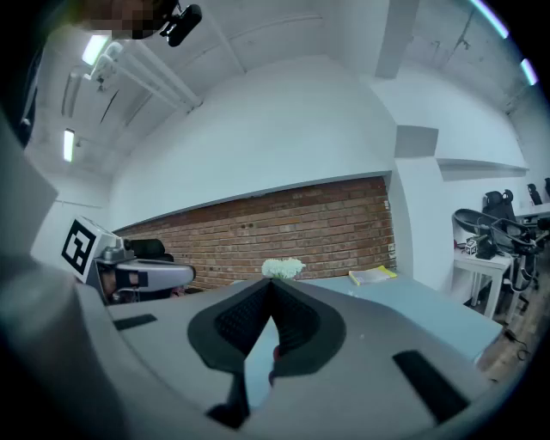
Operator: Estimate the camera's range to the white flowers at x=281, y=268. Use centimeters.
Robot: 36.1 centimeters
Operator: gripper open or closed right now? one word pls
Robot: closed
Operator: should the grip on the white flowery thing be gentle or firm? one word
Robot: gentle
Operator: Checking: how far is the point at x=213, y=268 from my camera right now, in centimeters?
Robot: 109.1 centimeters
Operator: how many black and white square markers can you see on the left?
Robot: just one
